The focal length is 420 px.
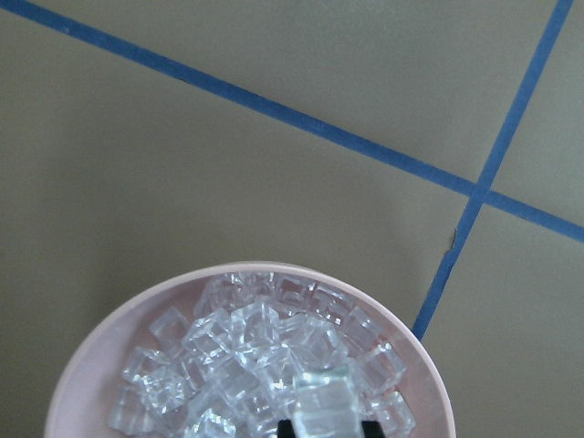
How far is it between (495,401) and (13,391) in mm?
349

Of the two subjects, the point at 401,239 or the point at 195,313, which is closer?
the point at 195,313

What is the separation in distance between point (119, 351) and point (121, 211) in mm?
92

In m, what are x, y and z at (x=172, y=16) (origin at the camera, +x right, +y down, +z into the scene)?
(-0.077, -0.127, 0.266)

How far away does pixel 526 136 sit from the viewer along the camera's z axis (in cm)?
28.7

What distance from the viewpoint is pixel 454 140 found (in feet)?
0.935

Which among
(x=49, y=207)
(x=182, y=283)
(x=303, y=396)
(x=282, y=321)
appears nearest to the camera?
(x=303, y=396)

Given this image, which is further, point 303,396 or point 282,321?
point 282,321

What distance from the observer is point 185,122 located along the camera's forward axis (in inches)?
10.86

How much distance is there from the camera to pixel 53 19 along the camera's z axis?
0.264 m

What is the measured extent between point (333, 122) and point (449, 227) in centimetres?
10.9

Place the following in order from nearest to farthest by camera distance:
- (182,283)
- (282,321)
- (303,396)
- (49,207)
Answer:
(303,396) → (182,283) → (282,321) → (49,207)

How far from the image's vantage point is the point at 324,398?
15.7 cm

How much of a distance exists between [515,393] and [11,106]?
1.326 ft

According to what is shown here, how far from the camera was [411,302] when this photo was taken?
0.300 metres

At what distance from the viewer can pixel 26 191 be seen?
0.278 meters

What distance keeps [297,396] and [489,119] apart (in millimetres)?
225

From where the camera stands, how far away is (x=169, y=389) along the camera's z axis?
0.241 metres

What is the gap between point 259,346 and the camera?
0.241 metres

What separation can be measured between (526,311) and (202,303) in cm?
23.1

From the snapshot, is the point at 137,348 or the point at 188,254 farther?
the point at 188,254

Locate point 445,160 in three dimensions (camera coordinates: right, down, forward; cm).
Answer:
(10.4, -3.9, 28.7)

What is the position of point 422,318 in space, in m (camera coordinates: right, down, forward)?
(0.092, 0.073, 0.302)
